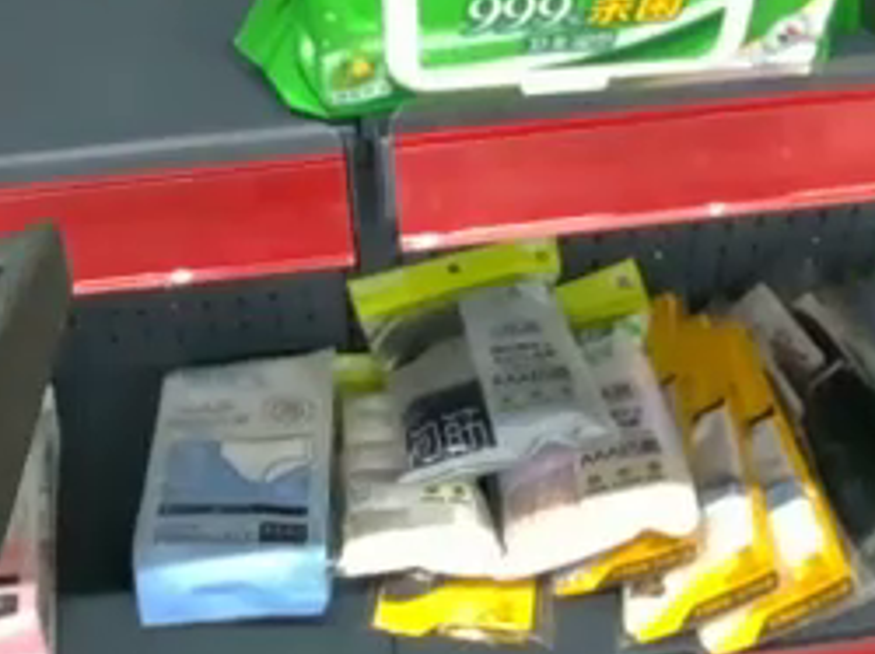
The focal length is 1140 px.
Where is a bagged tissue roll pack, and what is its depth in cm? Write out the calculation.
Pixel: (232, 515)
Endpoints: (232, 365), (232, 620)
Size in the image = 620 - 365 = 255 px
True size ≈ 18.0 cm
Distance = focal length * true size / size in the image = 1140 * 18.0 / 255 = 80.5 cm
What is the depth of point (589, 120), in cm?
40.2
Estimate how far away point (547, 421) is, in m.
0.715
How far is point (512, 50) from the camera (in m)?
0.379
